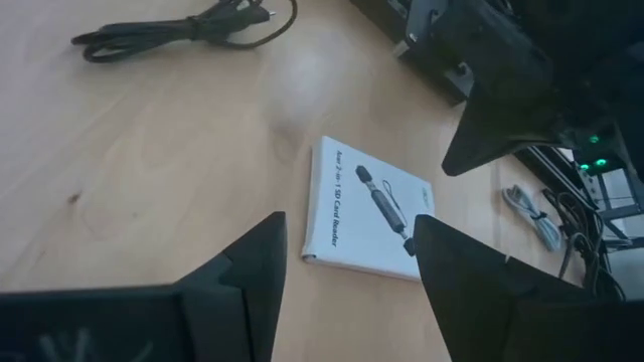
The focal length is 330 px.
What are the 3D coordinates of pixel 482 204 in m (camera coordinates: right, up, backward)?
(0.174, -0.026, -0.351)

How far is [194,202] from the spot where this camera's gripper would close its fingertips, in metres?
0.100

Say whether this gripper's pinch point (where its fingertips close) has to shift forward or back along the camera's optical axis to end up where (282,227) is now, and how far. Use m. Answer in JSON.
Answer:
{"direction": "back", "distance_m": 0.018}

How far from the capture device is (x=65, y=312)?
0.110 feet

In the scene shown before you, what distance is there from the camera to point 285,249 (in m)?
0.100

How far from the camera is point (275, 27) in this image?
25.5cm

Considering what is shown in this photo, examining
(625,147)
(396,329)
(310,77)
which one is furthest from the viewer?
(310,77)

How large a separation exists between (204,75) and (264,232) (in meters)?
0.153

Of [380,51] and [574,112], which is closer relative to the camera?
[574,112]

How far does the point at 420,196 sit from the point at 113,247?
21.3cm

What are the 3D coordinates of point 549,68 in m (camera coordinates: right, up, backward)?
(0.106, 0.052, -0.149)

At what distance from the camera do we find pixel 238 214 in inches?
7.28

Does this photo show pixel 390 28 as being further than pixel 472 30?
Yes

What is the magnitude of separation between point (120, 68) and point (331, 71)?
0.522 ft

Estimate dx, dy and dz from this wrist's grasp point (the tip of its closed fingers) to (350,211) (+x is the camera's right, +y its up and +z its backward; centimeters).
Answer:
(0.9, -0.2, -10.8)

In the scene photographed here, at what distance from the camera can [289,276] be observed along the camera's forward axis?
190 millimetres

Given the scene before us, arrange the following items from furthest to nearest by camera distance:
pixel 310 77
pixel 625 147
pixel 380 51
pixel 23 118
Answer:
pixel 380 51, pixel 310 77, pixel 625 147, pixel 23 118

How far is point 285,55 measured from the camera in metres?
0.251

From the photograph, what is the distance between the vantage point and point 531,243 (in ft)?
1.275

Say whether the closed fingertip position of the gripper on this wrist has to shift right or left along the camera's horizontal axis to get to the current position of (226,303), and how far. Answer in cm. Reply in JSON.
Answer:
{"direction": "left", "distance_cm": 2.5}

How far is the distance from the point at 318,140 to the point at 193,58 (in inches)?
3.79

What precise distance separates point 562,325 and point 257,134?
18.7 cm

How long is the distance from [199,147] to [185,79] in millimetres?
44

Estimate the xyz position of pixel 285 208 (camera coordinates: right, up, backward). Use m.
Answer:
(-0.022, -0.017, -0.204)

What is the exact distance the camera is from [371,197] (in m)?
0.232

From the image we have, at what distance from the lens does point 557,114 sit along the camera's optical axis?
182 mm

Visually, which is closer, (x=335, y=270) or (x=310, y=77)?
(x=335, y=270)
